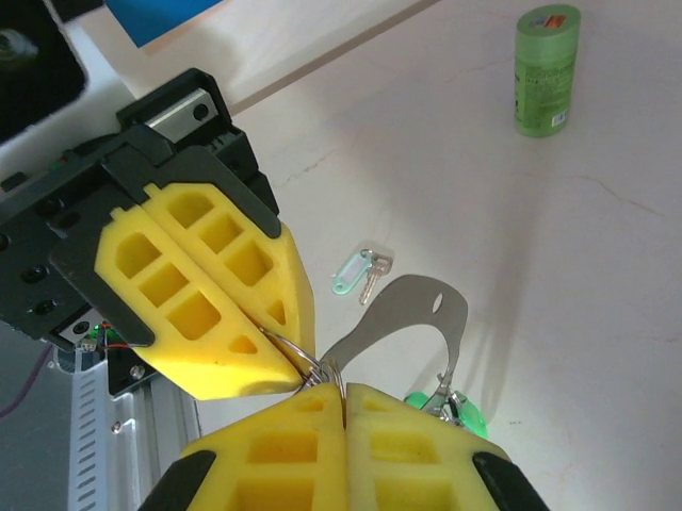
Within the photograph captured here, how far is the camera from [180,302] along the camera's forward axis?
0.345 ft

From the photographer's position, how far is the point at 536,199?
1.240 ft

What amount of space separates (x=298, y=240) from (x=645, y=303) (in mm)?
305

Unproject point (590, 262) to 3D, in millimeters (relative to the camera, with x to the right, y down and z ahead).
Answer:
(200, 6, 329)

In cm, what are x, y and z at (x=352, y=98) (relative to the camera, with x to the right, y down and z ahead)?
(1.8, -21.0, 55.7)

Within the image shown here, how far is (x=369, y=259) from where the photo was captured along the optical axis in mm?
397

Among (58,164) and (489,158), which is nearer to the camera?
(58,164)

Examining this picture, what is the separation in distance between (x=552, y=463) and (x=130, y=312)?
27.5cm

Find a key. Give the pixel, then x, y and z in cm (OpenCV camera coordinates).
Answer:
(369, 285), at (2.8, 2.8, 38.3)

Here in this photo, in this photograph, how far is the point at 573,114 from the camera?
42.0cm

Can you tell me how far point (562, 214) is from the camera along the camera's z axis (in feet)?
1.185

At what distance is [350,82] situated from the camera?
57.9cm

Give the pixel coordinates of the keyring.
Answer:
(325, 372)

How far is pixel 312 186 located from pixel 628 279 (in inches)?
12.49

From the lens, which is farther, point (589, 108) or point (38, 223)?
point (589, 108)

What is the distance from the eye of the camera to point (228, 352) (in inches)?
4.00

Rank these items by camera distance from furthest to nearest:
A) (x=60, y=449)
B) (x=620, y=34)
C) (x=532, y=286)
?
(x=620, y=34), (x=60, y=449), (x=532, y=286)

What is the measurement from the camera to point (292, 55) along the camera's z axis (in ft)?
2.149

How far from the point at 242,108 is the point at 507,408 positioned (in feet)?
1.850
